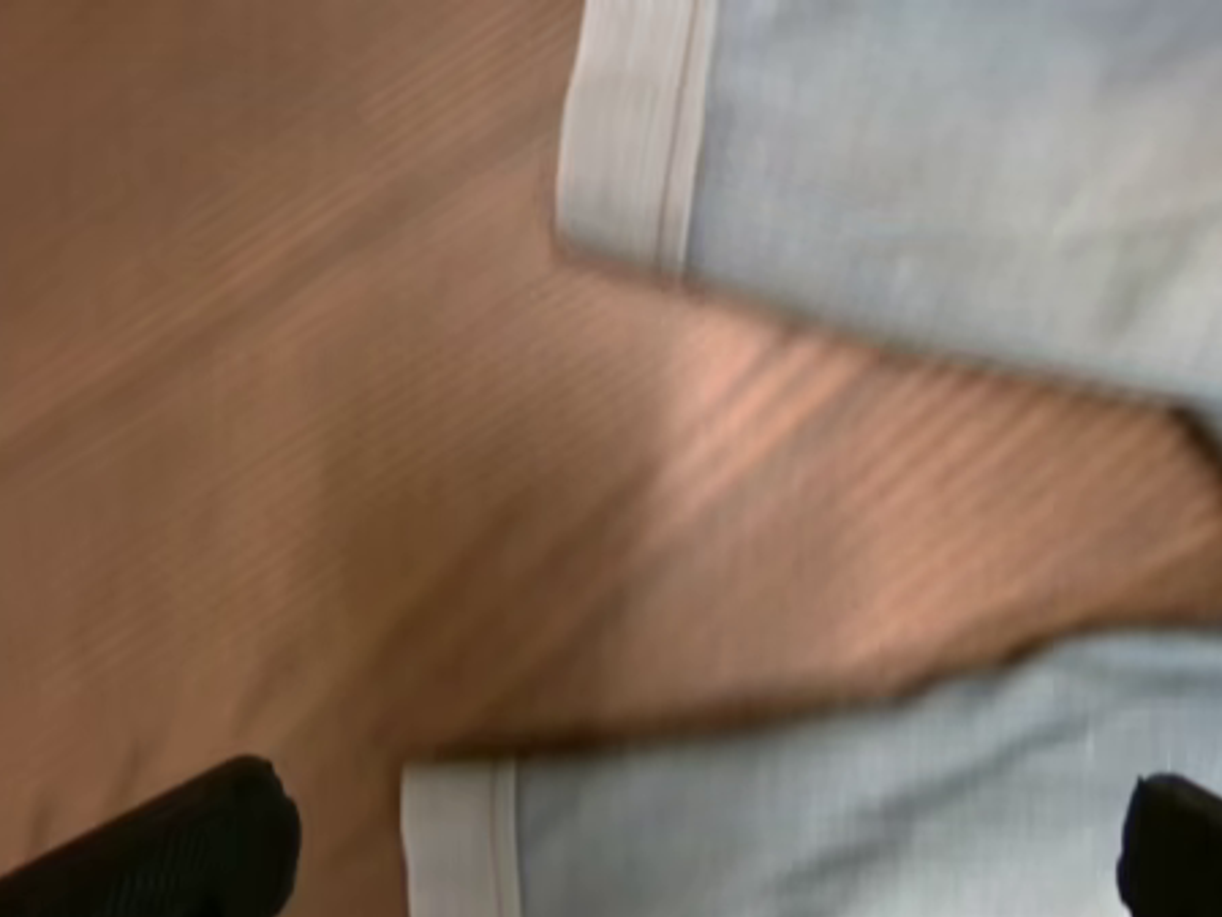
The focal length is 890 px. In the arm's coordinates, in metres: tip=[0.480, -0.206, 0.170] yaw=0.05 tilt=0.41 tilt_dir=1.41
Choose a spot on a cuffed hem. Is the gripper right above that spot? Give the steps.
Cuffed hem: pixel (635, 99)
Going straight down, the gripper lands at: (654, 568)
Gap right in the image ≈ -0.007 m
Gap up in the image ≈ 0.138 m
Image right, in the arm's axes = (cos(yaw), sin(yaw)) = (cos(0.05), sin(0.05)) = (0.999, 0.050)
Image up, in the arm's axes = (-sin(yaw), cos(yaw)) = (-0.050, 0.999)
Move = gap right * image right + gap up * image up = -0.007 * (0.999, 0.050) + 0.138 * (-0.050, 0.999) = (-0.014, 0.138) m
Target = tip + move = (0.480, -0.206) + (-0.014, 0.138) = (0.466, -0.068) m
Length of the move = sqrt((-0.014)^2 + 0.138^2) = 0.139 m
Lined up (within 0.02 m)? 0.139 >= 0.02, so no
